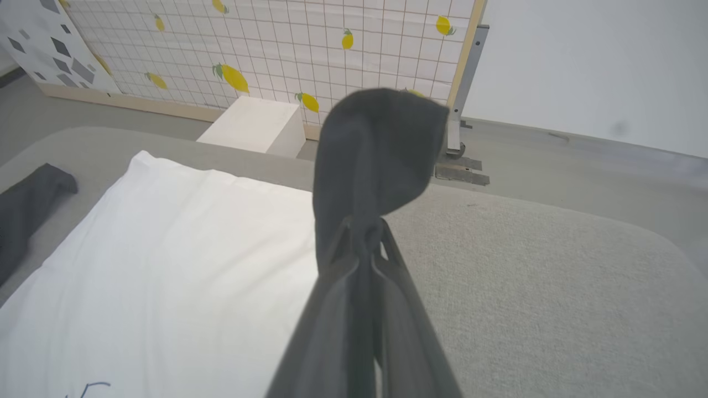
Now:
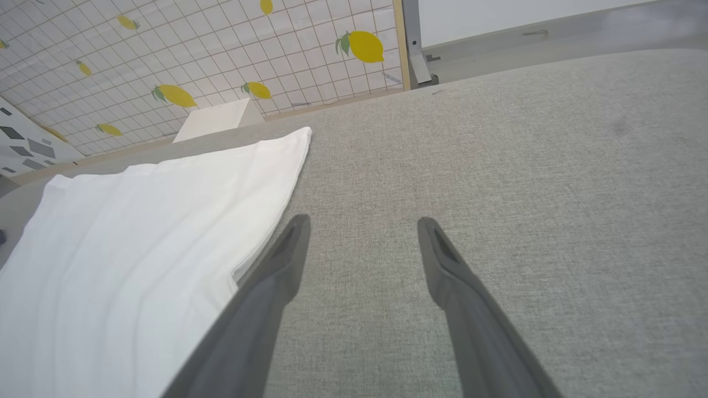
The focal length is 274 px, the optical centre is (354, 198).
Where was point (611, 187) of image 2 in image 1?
[563, 336]
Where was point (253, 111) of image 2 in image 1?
[297, 118]
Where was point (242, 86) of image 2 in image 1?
[296, 94]
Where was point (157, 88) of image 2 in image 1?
[219, 66]
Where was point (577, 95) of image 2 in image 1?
[566, 254]
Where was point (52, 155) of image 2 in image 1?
[90, 80]
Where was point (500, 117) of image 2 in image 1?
[510, 251]
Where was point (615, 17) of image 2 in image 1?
[628, 151]
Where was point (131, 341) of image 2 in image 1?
[214, 332]
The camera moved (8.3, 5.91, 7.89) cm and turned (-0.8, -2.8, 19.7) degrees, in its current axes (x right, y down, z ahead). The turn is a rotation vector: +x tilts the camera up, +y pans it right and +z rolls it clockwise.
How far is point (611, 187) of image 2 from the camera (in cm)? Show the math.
Same point in image 1: (563, 336)
Lens distortion: small
With the camera's turn undone = (563, 336) rotated by (0.8, 2.8, -19.7) degrees = (619, 254)
Shift in y = 254 - 187 = 67 px
Pixels from centre = 254 - 198 = 56 px
Depth = (focal length × move down - pixels from centre × move ahead) / shift = (274 × 5.91 - 56 × 7.89) / 67 = (1619.34 - 441.84) / 67 = 1177.5 / 67 = 17.6 cm
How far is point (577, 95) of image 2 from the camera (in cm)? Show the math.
Same point in image 1: (566, 254)
Lens distortion: small
With the camera's turn undone = (566, 254) rotated by (0.8, 2.8, -19.7) degrees = (594, 172)
Shift in y = 172 - 95 = 77 px
Pixels from centre = 172 - 198 = -26 px
Depth = (focal length × move down - pixels from centre × move ahead) / shift = (274 × 5.91 - (-26) × 7.89) / 77 = (1619.34 - (-205.14)) / 77 = 1824.48 / 77 = 23.7 cm
